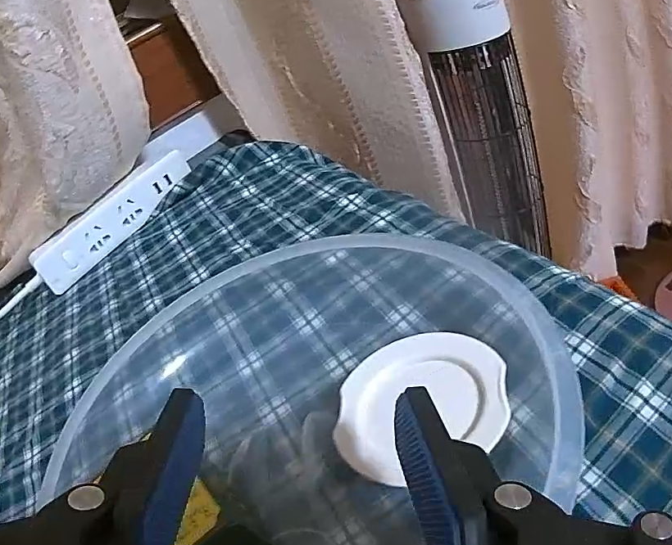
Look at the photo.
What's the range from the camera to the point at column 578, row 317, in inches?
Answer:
7.8 inches.
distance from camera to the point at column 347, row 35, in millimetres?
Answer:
456 millimetres.
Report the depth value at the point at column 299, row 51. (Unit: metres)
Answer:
0.508 metres.
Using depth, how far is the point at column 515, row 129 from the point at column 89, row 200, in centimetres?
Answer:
49.7 centimetres.
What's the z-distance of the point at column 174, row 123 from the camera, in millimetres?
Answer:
551 millimetres.
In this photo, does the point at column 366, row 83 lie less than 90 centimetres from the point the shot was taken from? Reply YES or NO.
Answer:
YES.
